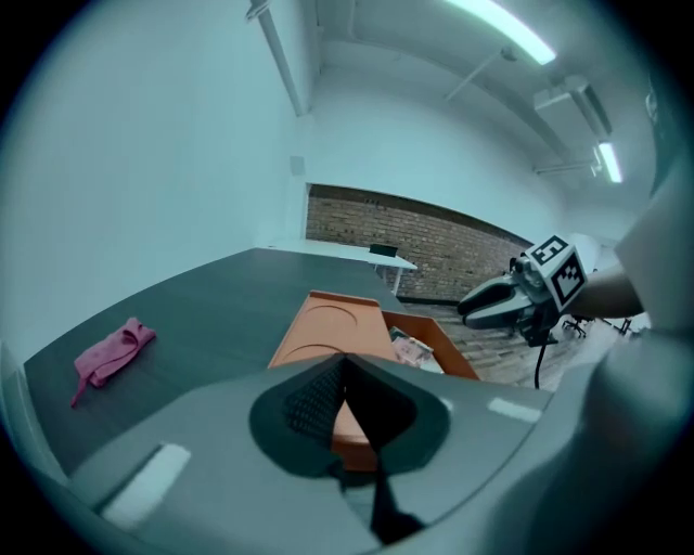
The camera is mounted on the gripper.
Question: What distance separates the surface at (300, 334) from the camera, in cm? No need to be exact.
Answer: Depth: 19cm.

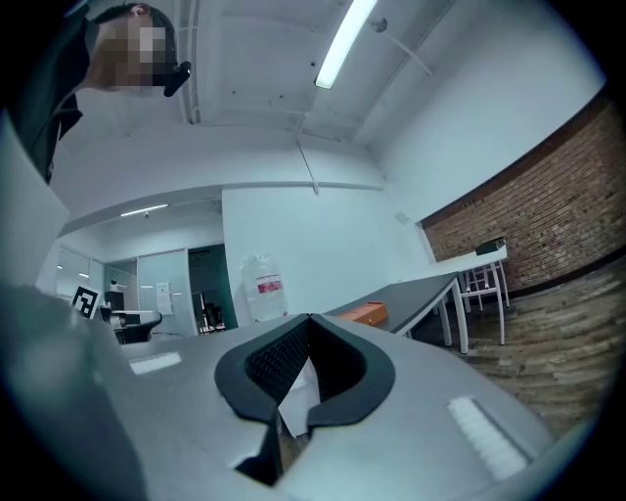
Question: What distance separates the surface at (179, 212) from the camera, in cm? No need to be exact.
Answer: Depth: 254cm.

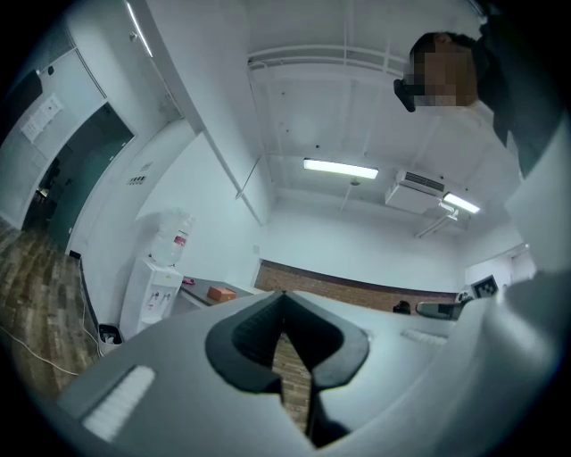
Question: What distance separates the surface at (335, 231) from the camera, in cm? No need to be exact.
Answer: Depth: 281cm.

